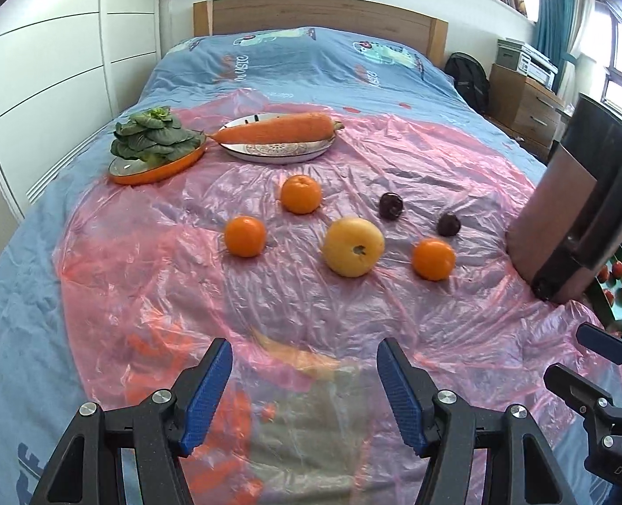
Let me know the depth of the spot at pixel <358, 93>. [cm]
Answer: 73.7
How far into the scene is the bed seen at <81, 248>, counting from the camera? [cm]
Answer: 21.3
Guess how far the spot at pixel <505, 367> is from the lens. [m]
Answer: 0.166
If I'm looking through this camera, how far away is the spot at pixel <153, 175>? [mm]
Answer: 316
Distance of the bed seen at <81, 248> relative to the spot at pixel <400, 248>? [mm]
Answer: 336
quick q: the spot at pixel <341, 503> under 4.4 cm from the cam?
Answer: No.
